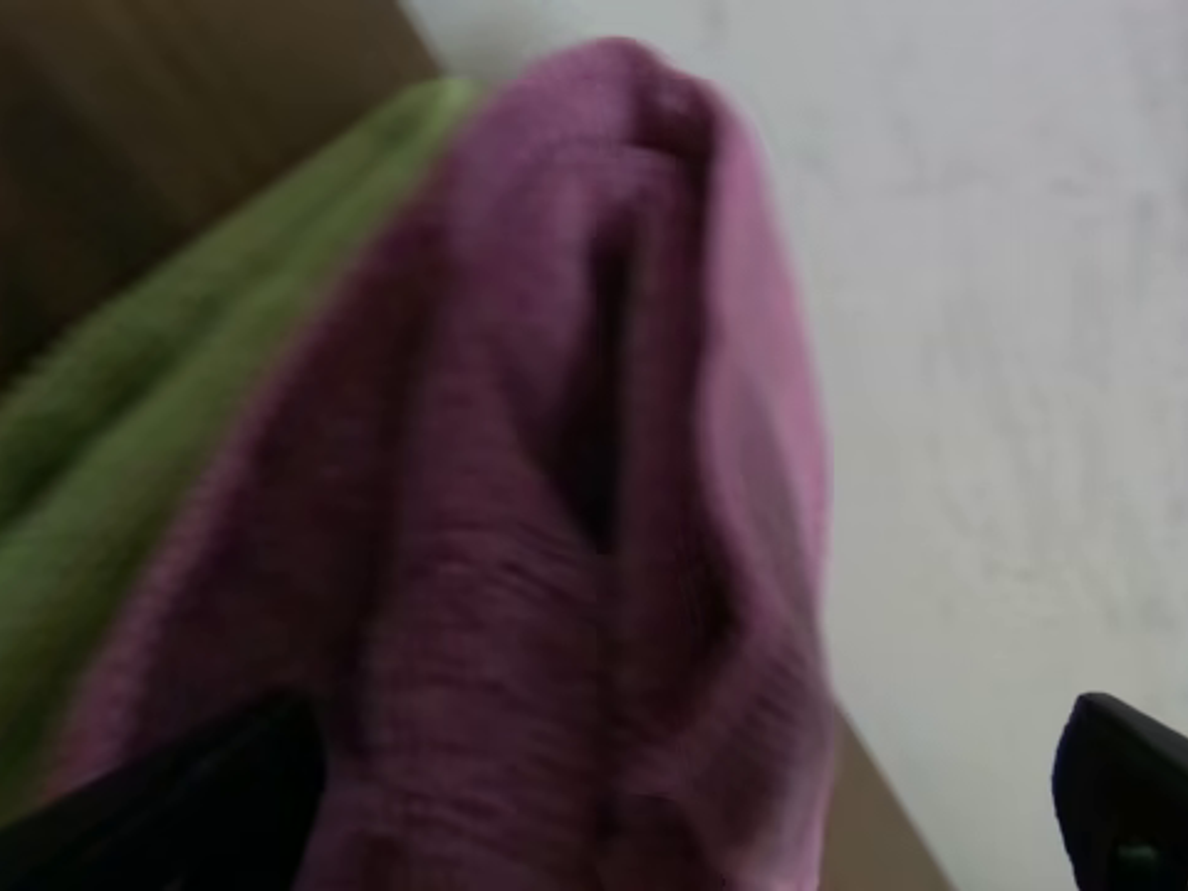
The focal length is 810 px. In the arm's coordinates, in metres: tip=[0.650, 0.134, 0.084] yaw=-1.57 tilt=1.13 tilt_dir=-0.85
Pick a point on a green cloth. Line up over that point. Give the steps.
Green cloth: pixel (18, 553)
Going straight down, the gripper lands at: (259, 682)
Gap right in the picture ≈ -0.045 m
Gap up in the picture ≈ 0.020 m
Picture right, in the arm's axes = (cos(yaw), sin(yaw)) = (cos(-1.57), sin(-1.57)) = (0.001, -1.000)
Picture up, in the arm's axes = (-sin(yaw), cos(yaw)) = (1.000, 0.001)
Move = gap right · picture right + gap up · picture up = -0.045 · (0.001, -1.000) + 0.020 · (1.000, 0.001) = (0.020, 0.045) m
New position = tip + move = (0.650, 0.134) + (0.020, 0.045) = (0.670, 0.179) m
Distance to move = √(0.020² + 0.045²) = 0.049 m
Lined up already (within 0.02 m)? 0.049 ≥ 0.02, so no
